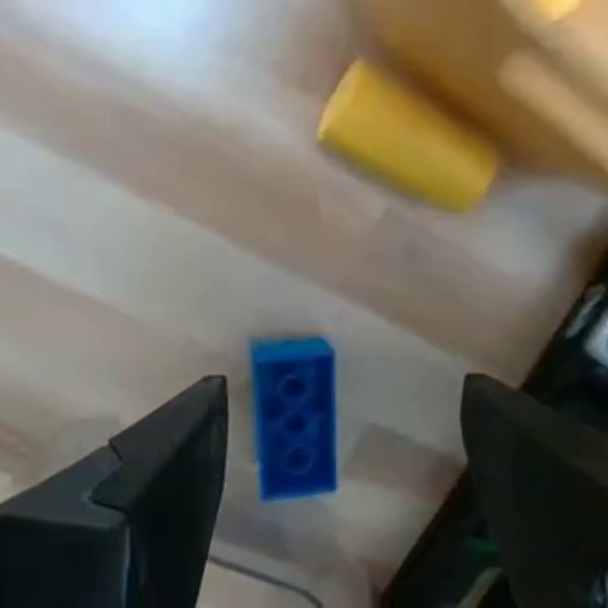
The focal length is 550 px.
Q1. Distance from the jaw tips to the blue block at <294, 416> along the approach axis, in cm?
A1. Still 9.9 cm.

